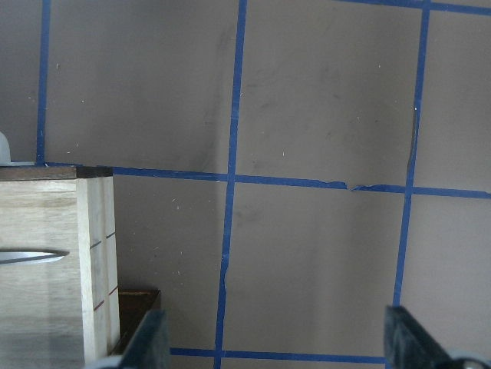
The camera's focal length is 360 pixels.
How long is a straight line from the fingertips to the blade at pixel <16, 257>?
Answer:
299 mm.
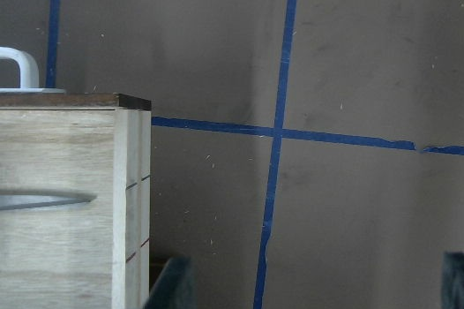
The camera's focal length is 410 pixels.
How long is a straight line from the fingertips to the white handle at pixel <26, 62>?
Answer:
260 mm.
